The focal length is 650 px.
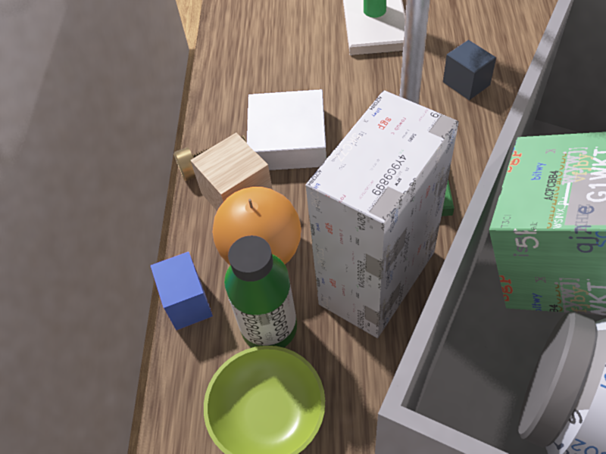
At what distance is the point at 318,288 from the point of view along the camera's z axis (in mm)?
528

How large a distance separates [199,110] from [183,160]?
0.097 meters

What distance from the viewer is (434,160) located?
428 millimetres

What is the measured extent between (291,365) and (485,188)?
211 mm

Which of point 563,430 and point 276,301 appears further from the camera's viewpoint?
point 276,301

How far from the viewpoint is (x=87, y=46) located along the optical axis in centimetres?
112.6

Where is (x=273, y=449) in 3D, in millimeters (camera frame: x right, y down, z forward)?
(-22, 165, 483)

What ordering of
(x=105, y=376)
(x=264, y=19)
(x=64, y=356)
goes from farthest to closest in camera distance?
(x=105, y=376) > (x=64, y=356) > (x=264, y=19)

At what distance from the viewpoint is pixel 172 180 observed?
1.628 meters

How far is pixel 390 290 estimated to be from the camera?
0.493m

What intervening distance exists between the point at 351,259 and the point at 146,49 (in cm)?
117.1

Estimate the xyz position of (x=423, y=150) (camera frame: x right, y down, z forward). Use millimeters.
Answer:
(78, -50, 423)

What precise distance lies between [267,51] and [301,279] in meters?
0.301

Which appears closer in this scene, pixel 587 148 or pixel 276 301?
pixel 587 148

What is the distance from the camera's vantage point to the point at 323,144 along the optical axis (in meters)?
0.615

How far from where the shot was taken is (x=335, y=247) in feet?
1.491

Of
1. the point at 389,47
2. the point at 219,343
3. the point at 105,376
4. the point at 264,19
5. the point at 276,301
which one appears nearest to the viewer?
the point at 276,301

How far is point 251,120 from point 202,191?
0.086m

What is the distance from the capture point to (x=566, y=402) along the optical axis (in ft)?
1.095

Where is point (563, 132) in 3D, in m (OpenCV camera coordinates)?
(0.255, -0.093, 0.637)

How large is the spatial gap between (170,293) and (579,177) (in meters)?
0.315

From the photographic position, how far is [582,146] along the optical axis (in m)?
0.392

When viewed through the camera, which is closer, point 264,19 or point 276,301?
point 276,301
